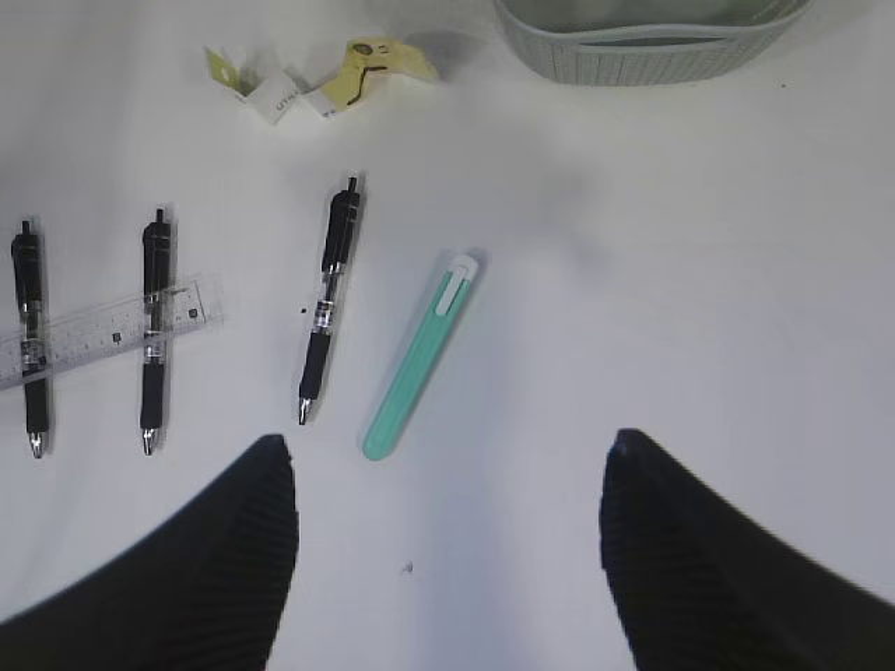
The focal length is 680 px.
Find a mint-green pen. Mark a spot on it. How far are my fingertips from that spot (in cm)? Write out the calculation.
Where the fingertips would meet: pixel (442, 453), depth ≈ 12.1 cm
Mint-green pen: pixel (442, 313), depth ≈ 38.2 cm
Ahead = object depth - fingertip depth = 38.2 - 12.1 = 26.1 cm
Right of the fingertips ≈ -0.3 cm
Down from the fingertips ≈ -2.3 cm
Distance = √(ahead² + right² + down²) = √(26.1² + (-0.3)² + (-2.3)²) = 26.2 cm
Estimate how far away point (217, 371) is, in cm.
41.4
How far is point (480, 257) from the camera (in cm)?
39.4
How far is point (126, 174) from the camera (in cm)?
43.2
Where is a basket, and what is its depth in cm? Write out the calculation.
Position in the image: (595, 42)
Edges: (509, 43), (772, 43)
Apparent size = 772 - 509 = 263 px
Physical size ≈ 12.2 cm
Distance from the camera = focal length · physical size / apparent size = 680 · 12.2 / 263 = 31.5 cm
